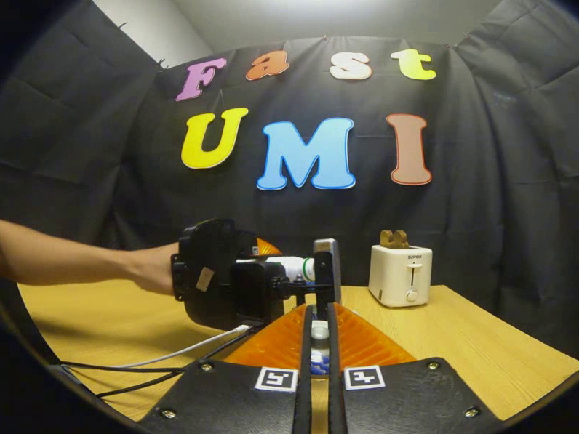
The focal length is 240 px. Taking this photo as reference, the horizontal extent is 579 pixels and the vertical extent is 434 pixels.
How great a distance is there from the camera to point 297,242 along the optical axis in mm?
802

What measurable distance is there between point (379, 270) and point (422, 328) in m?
0.240

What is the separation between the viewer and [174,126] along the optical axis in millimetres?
939

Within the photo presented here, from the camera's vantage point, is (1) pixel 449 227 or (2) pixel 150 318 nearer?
(2) pixel 150 318

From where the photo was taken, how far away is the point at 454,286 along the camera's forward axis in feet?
2.019

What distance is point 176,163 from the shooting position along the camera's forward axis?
90.0cm

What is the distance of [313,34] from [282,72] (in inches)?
20.70

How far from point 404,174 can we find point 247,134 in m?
0.614

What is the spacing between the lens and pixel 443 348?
9.65 inches

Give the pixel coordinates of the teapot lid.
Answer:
(320,332)

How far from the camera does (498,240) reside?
56.3 cm

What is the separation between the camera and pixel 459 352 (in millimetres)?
216

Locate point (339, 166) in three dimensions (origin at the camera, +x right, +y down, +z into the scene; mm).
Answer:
(168, -196, 758)

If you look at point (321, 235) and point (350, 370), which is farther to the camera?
point (321, 235)

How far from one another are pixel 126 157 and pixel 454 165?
145.3cm

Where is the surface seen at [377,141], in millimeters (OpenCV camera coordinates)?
(305, -302, 733)

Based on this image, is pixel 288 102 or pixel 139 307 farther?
pixel 288 102

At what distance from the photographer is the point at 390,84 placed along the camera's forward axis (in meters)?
0.736
